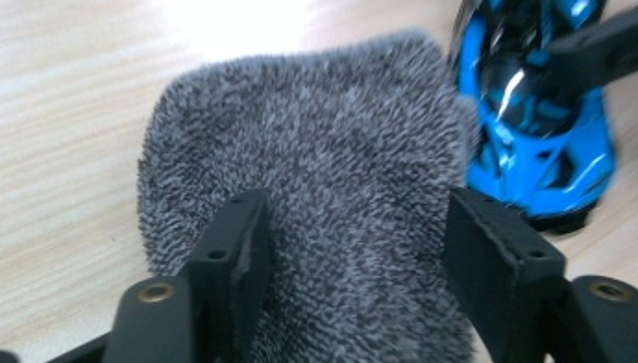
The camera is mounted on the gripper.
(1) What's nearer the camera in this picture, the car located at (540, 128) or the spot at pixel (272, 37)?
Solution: The car located at (540, 128)
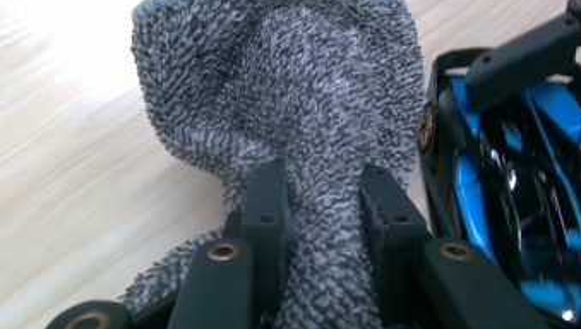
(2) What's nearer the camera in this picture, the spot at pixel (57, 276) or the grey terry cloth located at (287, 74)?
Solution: The grey terry cloth located at (287, 74)
